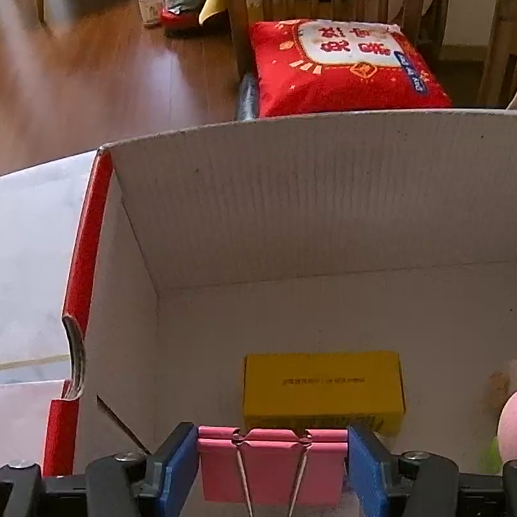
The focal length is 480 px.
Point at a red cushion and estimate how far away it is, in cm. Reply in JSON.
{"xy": [310, 64], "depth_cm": 75.6}
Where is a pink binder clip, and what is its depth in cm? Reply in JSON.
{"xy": [253, 468], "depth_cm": 14.1}
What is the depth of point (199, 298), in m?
0.266
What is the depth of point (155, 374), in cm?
23.9
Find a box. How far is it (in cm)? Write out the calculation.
Location: (296, 393)
Edges: (243, 393), (403, 393)
Size in pixels = 403 − 243 = 160 px
Physical size ≈ 6.8 cm
Distance from the camera = focal length × physical size / size in pixels = 480 × 6.8 / 160 = 20.4 cm
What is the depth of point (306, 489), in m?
0.140
